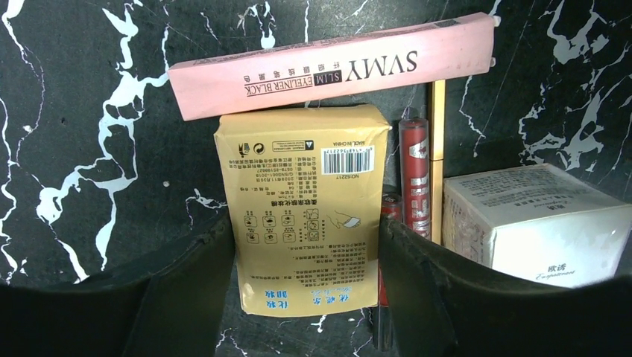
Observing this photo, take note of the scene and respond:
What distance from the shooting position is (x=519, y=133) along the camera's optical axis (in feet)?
0.522

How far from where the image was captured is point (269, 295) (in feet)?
0.458

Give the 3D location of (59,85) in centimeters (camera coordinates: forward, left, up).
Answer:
(13.4, 10.6, 4.0)

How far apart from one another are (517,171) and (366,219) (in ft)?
0.292

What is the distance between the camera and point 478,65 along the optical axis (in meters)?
0.130

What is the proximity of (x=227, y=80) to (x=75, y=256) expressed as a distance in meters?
0.129

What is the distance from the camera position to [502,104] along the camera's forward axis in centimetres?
15.2

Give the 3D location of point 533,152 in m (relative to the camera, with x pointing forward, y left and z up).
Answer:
(0.164, -0.115, 0.015)

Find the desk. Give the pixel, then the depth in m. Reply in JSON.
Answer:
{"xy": [89, 148], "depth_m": 0.146}

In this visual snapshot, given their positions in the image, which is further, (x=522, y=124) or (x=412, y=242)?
(x=522, y=124)

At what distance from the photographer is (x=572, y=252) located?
130 mm

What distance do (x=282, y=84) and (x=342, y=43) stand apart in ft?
0.091

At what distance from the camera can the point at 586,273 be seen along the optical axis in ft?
0.445

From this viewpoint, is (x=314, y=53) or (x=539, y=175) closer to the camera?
(x=314, y=53)

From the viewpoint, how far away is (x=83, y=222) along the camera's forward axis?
0.161 meters

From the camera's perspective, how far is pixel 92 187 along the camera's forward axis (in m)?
0.153

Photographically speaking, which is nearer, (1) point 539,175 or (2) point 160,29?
(2) point 160,29

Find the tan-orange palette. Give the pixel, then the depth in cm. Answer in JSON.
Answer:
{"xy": [305, 186], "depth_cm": 12.2}

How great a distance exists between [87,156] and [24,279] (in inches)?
3.40
